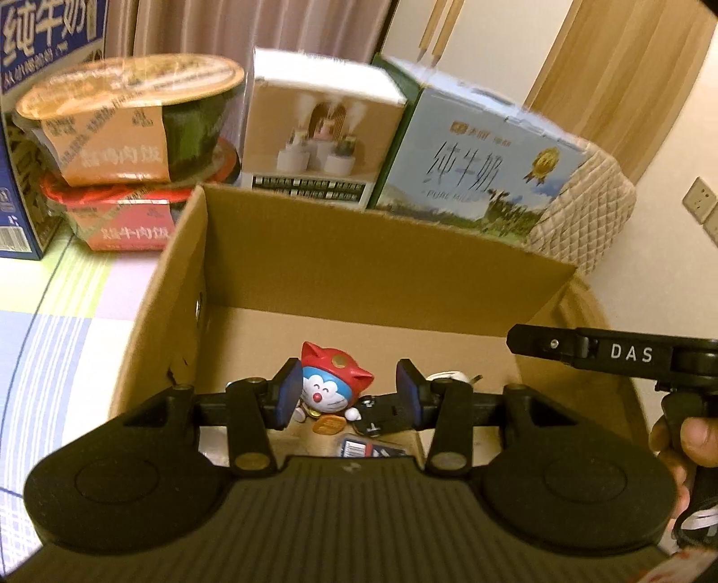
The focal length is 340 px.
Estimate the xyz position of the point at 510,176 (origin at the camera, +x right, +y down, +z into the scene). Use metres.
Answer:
(0.186, -0.125, 0.344)

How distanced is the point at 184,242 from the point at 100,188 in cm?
14.3

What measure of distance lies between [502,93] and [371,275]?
1.562 ft

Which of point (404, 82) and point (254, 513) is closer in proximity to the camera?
point (254, 513)

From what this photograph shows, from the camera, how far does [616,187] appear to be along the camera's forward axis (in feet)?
1.734

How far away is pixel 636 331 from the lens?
625 millimetres

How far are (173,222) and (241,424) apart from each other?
9.65 inches

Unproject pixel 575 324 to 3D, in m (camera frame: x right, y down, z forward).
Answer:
(0.209, 0.037, 0.259)

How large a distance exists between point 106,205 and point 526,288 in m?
0.377

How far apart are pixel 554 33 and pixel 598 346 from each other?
0.525m

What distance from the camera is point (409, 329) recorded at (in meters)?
0.326

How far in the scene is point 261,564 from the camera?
0.114 feet

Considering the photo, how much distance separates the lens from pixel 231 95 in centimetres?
21.0

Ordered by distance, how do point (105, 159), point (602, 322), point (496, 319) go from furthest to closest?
point (496, 319)
point (602, 322)
point (105, 159)

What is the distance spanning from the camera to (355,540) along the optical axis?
0.041 meters

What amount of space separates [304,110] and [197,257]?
0.143m

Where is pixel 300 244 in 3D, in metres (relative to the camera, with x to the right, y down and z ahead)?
(-0.036, -0.028, 0.232)

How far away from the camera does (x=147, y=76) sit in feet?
0.613

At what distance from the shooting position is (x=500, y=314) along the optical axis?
1.023 feet

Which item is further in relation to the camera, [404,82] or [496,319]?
[496,319]

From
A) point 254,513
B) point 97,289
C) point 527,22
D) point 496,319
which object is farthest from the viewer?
point 527,22

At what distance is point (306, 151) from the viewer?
27.0 centimetres
